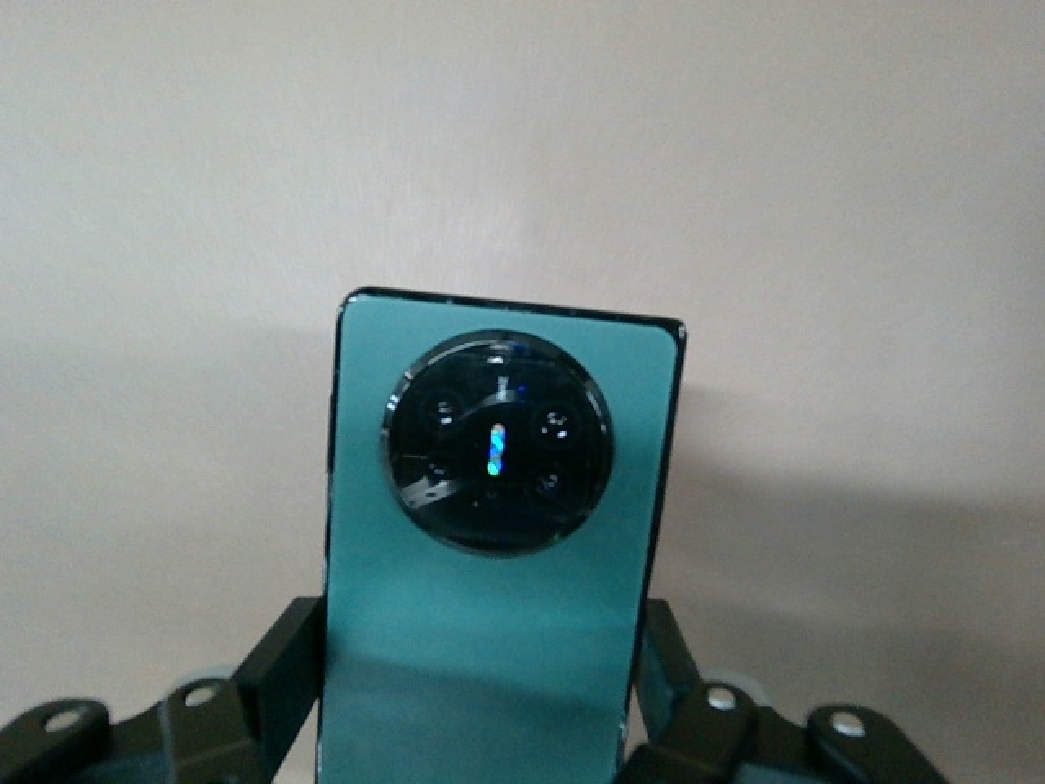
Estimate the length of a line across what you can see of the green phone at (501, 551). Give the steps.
True size: about 7.1 cm
Edge pixels: (327, 533), (651, 567)
Apparent size = sqrt((651 - 327)^2 + (567 - 533)^2) = 326 px
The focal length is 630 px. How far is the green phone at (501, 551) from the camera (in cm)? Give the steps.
Depth = focal length * true size / apparent size = 630 * 7.1 / 326 = 13.7 cm
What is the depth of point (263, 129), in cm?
21.6
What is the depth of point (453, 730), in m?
0.146
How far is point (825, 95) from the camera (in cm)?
20.2
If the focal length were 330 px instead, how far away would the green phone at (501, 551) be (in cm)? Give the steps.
Depth = focal length * true size / apparent size = 330 * 7.1 / 326 = 7.2 cm
